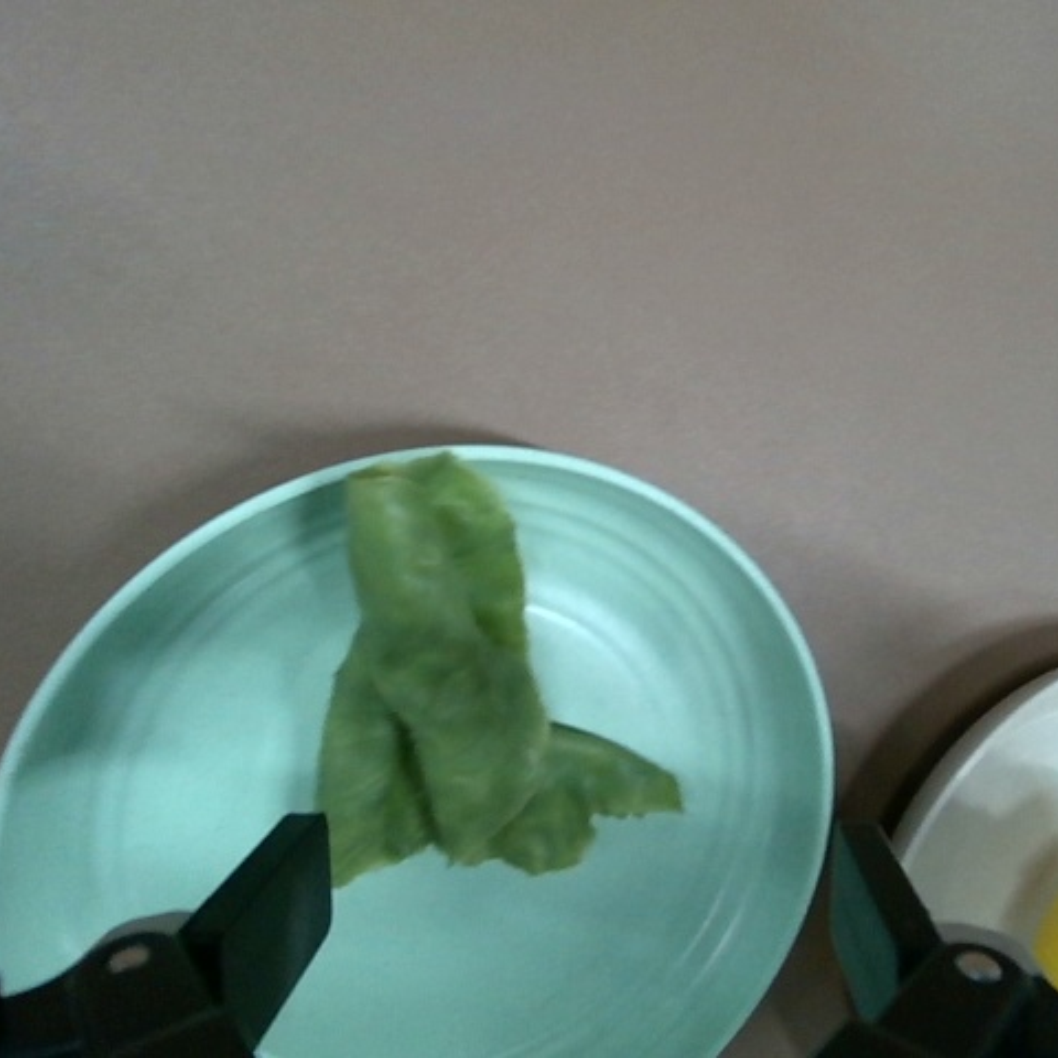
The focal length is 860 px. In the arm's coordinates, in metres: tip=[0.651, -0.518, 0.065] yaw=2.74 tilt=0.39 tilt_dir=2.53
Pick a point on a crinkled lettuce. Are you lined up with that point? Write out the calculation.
Crinkled lettuce: pixel (446, 754)
Spot straight below the gripper: (526, 773)
Offset right in the picture ~ -0.020 m
Offset up in the picture ~ 0.010 m
Picture right, in the arm's axes = (cos(yaw), sin(yaw)) = (cos(2.74), sin(2.74)) = (-0.920, 0.391)
Picture up, in the arm's axes = (-sin(yaw), cos(yaw)) = (-0.391, -0.920)
Move = offset right * picture right + offset up * picture up = -0.020 * (-0.920, 0.391) + 0.010 * (-0.391, -0.920) = (0.014, -0.017) m
Goal = tip + move = (0.651, -0.518) + (0.014, -0.017) = (0.665, -0.535) m
Distance to move = sqrt(0.014**2 + (-0.017)**2) = 0.022 m
Lined up (within 0.02 m)? 0.022 >= 0.02, so no
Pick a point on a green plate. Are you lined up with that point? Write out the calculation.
Green plate: pixel (162, 748)
Spot straight below the gripper: (526, 773)
Offset right in the picture ~ -0.078 m
Offset up in the picture ~ 0.015 m
Picture right, in the arm's axes = (cos(yaw), sin(yaw)) = (cos(2.74), sin(2.74)) = (-0.920, 0.391)
Picture up, in the arm's axes = (-sin(yaw), cos(yaw)) = (-0.391, -0.920)
Move = offset right * picture right + offset up * picture up = -0.078 * (-0.920, 0.391) + 0.015 * (-0.391, -0.920) = (0.066, -0.044) m
Goal = tip + move = (0.651, -0.518) + (0.066, -0.044) = (0.717, -0.562) m
Distance to move = sqrt(0.066**2 + (-0.044)**2) = 0.079 m
Lined up (within 0.02 m)? 0.079 >= 0.02, so no
